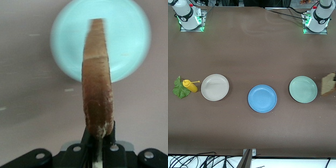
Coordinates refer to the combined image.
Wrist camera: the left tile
width of the bread slice @ [97, 83] in scene: 2 cm.
depth reading for the mint-green plate @ [125, 35]: 46 cm.
the bread slice @ [97, 83] range from camera: 12 cm.
